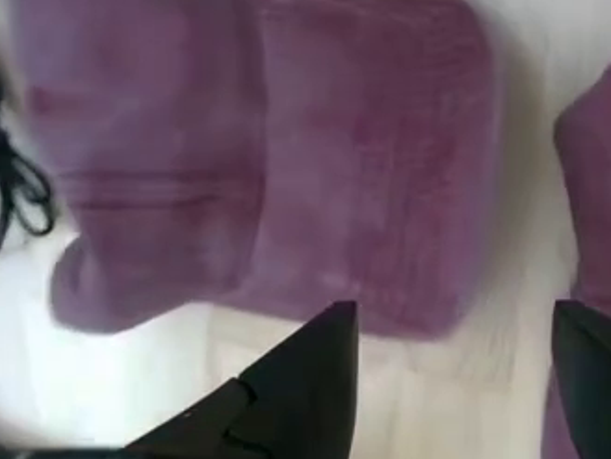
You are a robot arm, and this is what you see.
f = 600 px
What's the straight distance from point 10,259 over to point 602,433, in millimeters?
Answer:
374 mm
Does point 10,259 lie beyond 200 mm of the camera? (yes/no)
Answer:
yes
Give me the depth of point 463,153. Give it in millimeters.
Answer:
197 mm
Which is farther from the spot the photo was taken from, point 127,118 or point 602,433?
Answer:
point 127,118
